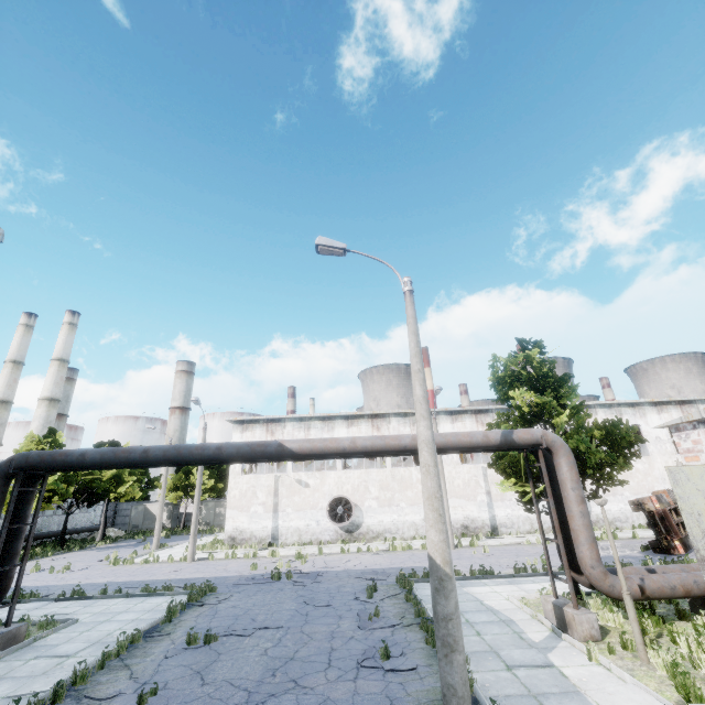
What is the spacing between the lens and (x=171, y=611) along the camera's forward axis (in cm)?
1181

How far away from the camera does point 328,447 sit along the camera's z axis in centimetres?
1069

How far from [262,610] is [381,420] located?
1909 cm

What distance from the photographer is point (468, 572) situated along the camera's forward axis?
654 inches

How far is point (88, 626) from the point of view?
11758 millimetres

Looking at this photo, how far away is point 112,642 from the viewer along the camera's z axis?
10.3 metres

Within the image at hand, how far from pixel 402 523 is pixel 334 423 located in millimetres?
9507

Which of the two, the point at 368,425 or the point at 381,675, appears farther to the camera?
the point at 368,425

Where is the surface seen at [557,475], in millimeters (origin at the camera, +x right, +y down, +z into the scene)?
(6238, 3729, 10703)

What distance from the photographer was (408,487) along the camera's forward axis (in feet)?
93.3

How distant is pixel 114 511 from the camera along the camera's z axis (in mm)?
48812

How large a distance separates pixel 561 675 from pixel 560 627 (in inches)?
109

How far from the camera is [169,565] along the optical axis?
21.8m

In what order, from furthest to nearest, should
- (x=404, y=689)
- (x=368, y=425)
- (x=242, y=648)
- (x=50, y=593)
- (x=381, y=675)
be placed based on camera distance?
1. (x=368, y=425)
2. (x=50, y=593)
3. (x=242, y=648)
4. (x=381, y=675)
5. (x=404, y=689)

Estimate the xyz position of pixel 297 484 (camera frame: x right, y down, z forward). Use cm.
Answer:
(-441, 1065, 2853)

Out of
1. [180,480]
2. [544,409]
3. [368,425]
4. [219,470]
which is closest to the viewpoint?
[544,409]

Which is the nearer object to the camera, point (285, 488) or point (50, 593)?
point (50, 593)

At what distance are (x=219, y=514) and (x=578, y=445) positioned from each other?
44.9m

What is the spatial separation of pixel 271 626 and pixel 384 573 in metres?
7.54

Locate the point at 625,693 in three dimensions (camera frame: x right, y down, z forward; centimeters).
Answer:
(509, 637, 658)

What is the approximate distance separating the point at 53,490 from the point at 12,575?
81.1 ft

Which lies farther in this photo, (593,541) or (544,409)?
(544,409)

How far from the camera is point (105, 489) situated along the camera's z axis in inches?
1334
